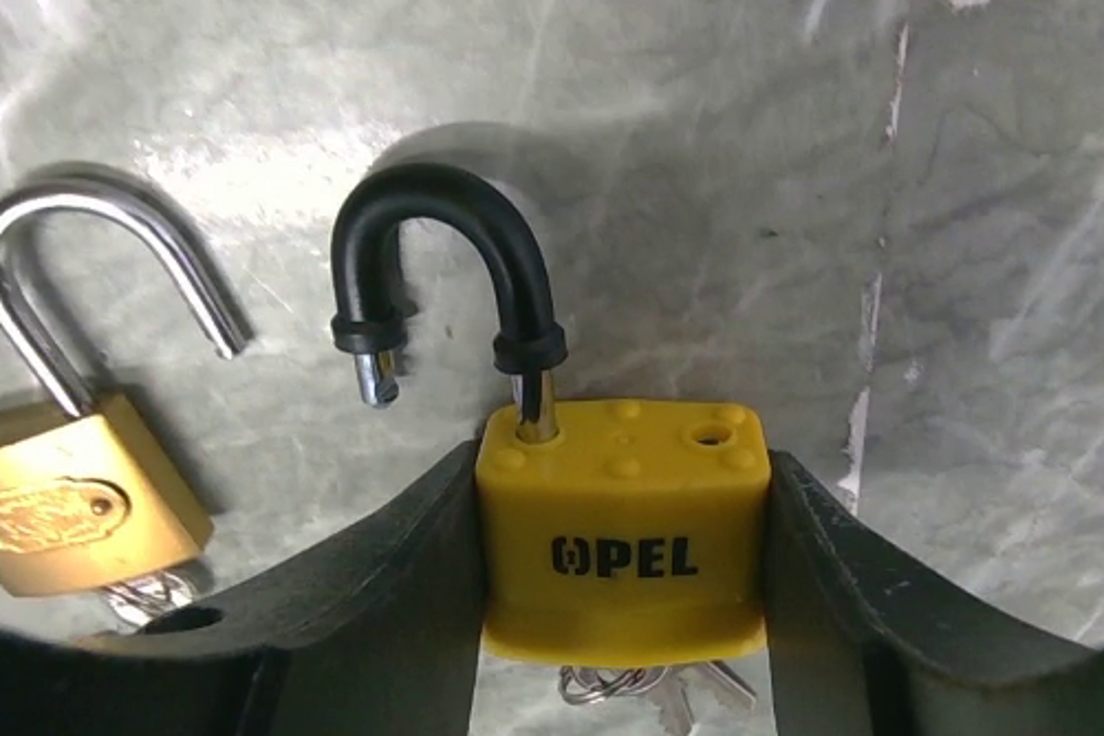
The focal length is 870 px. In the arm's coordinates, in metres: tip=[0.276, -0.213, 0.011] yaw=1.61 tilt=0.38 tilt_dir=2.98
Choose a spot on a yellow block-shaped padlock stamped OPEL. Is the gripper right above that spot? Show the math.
Yellow block-shaped padlock stamped OPEL: pixel (622, 552)
Spot straight below the gripper: (635, 464)
Error right in the picture ≈ -0.003 m
Error up in the picture ≈ 0.003 m
Picture right, in the arm's axes = (cos(yaw), sin(yaw)) = (cos(1.61), sin(1.61)) = (-0.039, 0.999)
Picture up, in the arm's axes = (-sin(yaw), cos(yaw)) = (-0.999, -0.039)
Move = error right · picture right + error up · picture up = -0.003 · (-0.039, 0.999) + 0.003 · (-0.999, -0.039) = (-0.003, -0.003) m
Target = tip + move = (0.276, -0.213) + (-0.003, -0.003) = (0.273, -0.216) m
Distance to move = √((-0.003)² + (-0.003)²) = 0.004 m
Lined up (within 0.02 m)? 0.004 < 0.02, so yes
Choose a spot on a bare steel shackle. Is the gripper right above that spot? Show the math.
Bare steel shackle: pixel (45, 355)
Spot straight below the gripper: (635, 464)
Error right in the picture ≈ -0.093 m
Error up in the picture ≈ 0.023 m
Picture right, in the arm's axes = (cos(yaw), sin(yaw)) = (cos(1.61), sin(1.61)) = (-0.039, 0.999)
Picture up, in the arm's axes = (-sin(yaw), cos(yaw)) = (-0.999, -0.039)
Move = error right · picture right + error up · picture up = -0.093 · (-0.039, 0.999) + 0.023 · (-0.999, -0.039) = (-0.019, -0.094) m
Target = tip + move = (0.276, -0.213) + (-0.019, -0.094) = (0.257, -0.307) m
Distance to move = √((-0.019)² + (-0.094)²) = 0.096 m
Lined up (within 0.02 m)? 0.096 ≥ 0.02, so no
